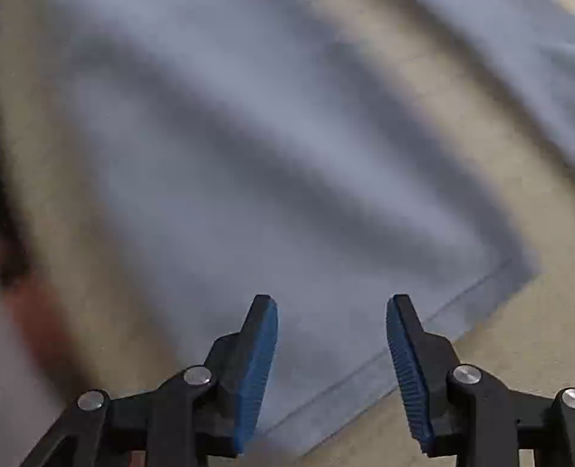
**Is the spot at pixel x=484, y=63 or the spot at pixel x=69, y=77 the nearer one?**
The nearer one is the spot at pixel x=69, y=77.

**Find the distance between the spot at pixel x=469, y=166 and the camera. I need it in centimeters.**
Looks like 26.2 centimetres.

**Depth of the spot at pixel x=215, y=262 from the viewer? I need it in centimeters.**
Its depth is about 22.1 centimetres.

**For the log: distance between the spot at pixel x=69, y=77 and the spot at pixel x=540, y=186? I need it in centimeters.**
roughly 40.6 centimetres

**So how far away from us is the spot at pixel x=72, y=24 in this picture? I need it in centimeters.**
That's 24.0 centimetres.

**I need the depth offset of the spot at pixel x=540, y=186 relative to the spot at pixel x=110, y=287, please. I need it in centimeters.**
It's 6.0 centimetres deeper.

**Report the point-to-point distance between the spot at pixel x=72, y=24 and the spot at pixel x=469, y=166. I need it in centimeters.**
That's roughly 35.4 centimetres.

